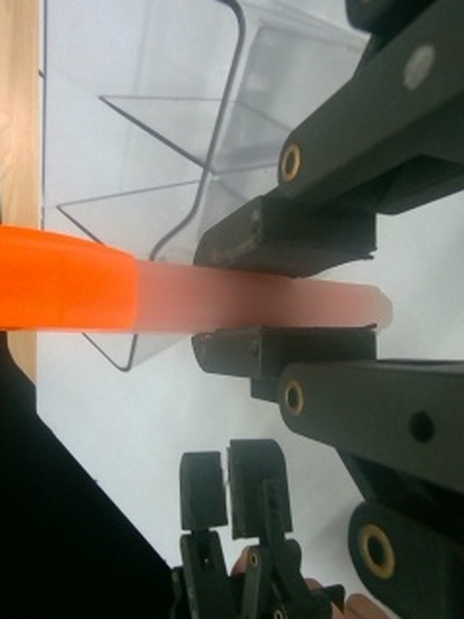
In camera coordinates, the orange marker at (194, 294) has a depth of nine centimetres.
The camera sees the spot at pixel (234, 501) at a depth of seventeen centimetres.
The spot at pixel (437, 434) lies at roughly four centimetres from the camera.
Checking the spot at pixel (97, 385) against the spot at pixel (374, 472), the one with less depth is the spot at pixel (374, 472).
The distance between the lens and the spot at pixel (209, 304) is nine centimetres.
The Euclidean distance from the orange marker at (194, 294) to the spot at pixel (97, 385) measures thirty-six centimetres.
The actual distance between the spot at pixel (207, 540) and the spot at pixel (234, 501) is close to six centimetres.
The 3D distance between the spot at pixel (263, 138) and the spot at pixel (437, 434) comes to twelve centimetres.
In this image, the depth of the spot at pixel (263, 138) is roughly fourteen centimetres.
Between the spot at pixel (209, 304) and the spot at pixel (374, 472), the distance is four centimetres.
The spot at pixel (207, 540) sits twenty-one centimetres from the camera.
